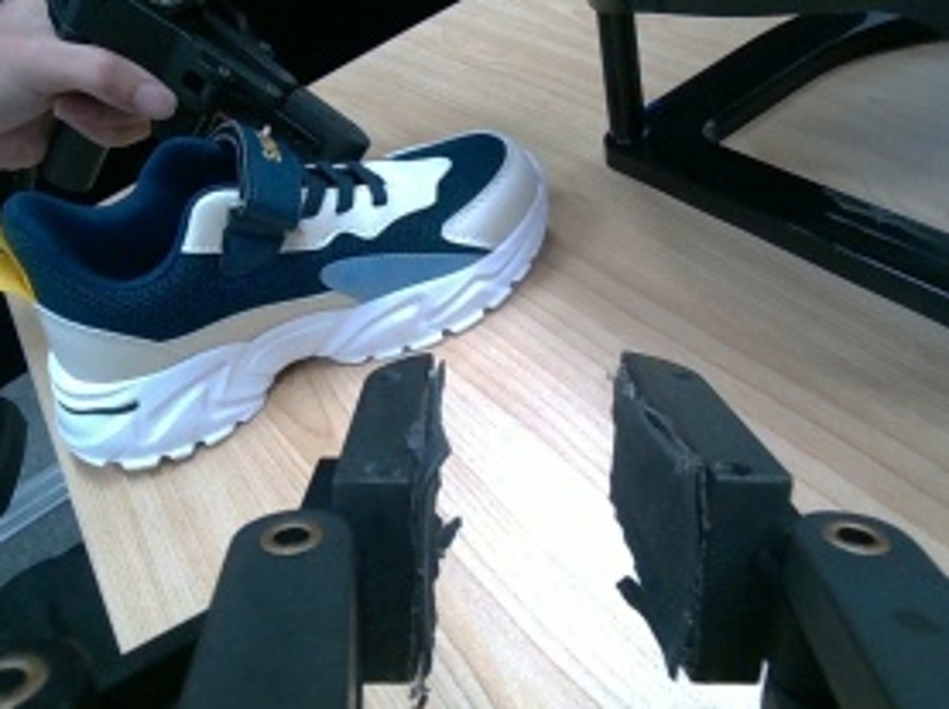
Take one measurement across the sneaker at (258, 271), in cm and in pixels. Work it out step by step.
Real size ≈ 20.3 cm
Edge pixels: (48, 341), (542, 177)
Size in the image = √((542 - 48)² + (341 - 177)²) = 521 px
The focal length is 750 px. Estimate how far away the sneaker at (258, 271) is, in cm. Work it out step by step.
Distance from the camera = focal length × real size / size in the image = 750 × 20.3 / 521 = 29.2 cm
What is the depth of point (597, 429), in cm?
25.7
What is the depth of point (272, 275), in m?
0.284
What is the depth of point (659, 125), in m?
0.350
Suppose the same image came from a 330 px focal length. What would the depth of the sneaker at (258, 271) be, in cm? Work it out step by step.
Distance from the camera = focal length × real size / size in the image = 330 × 20.3 / 521 = 12.9 cm
